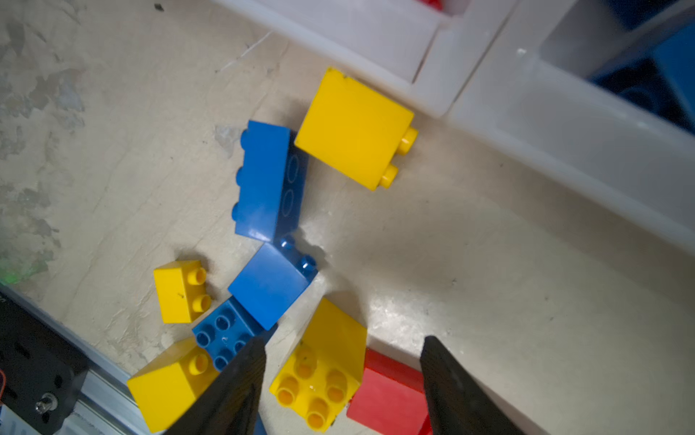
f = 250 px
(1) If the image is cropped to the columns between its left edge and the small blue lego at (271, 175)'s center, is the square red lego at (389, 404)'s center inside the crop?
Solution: no
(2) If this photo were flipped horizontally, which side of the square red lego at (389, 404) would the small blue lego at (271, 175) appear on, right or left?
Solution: right
